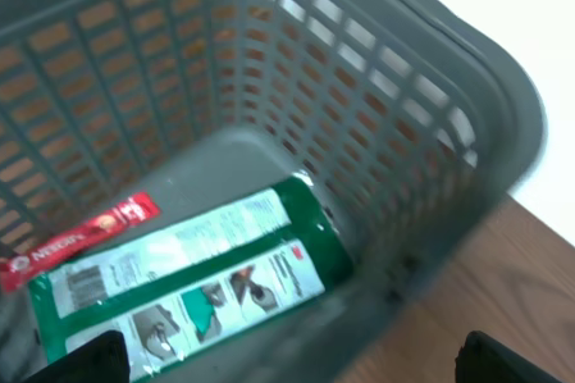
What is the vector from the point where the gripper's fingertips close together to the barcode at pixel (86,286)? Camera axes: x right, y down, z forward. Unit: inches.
[-8.0, 1.7, 12.1]
